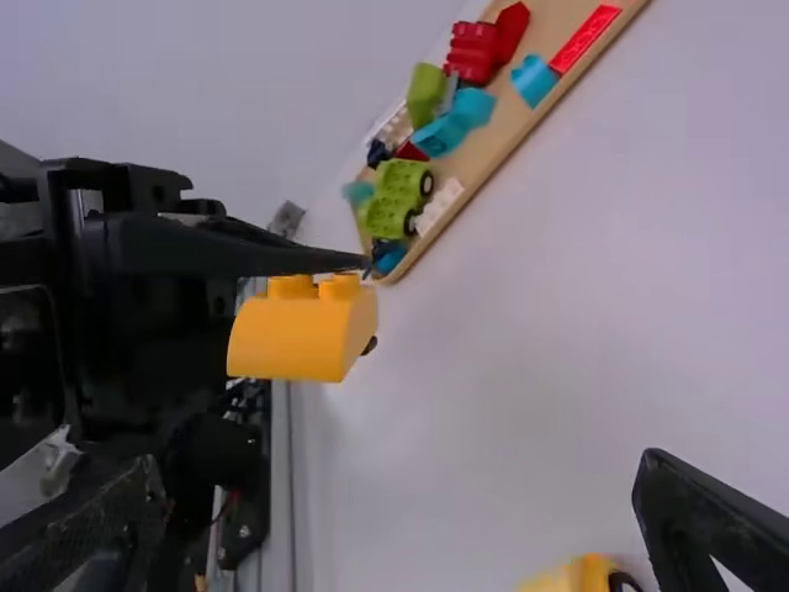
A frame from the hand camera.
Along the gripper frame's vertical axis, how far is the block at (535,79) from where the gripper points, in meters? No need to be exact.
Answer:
Up: 0.06 meters.
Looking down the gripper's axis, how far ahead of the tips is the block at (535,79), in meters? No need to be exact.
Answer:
0.40 meters.
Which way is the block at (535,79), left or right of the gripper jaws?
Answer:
Right.
